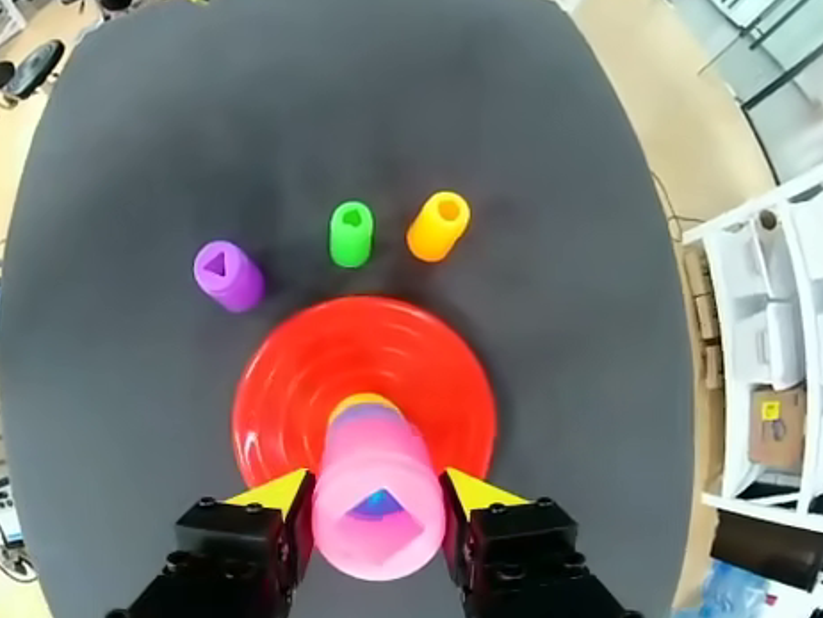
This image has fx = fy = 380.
**When pixel columns are numbered from the left, which object has the smaller column index, the orange cylinder at column 440, row 221 or the purple cylinder at column 227, row 275?**
the purple cylinder

**If I tell someone standing where the camera is to look right of the orange cylinder at column 440, row 221 to find the purple cylinder at column 227, row 275, is that correct advice?**
no

